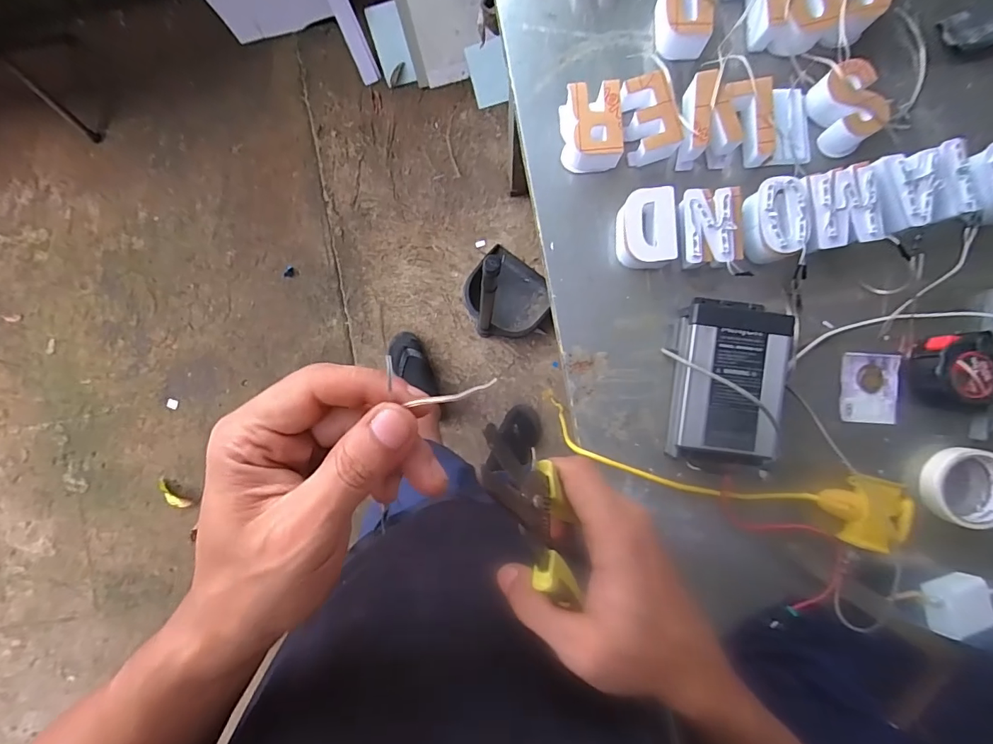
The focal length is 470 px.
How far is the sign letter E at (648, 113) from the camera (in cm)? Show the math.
Edges: (652, 71), (652, 164)
Actual size ≈ 11.0 cm
Size in pixels = 164 − 71 = 93 px
Distance = focal length × actual size ÷ size in pixels = 470 × 11.0 ÷ 93 = 55.6 cm
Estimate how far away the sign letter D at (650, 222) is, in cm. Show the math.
Edges: (646, 188), (646, 269)
Actual size ≈ 9.5 cm
Size in pixels = 269 − 188 = 81 px
Distance = focal length × actual size ÷ size in pixels = 470 × 9.5 ÷ 81 = 55.1 cm
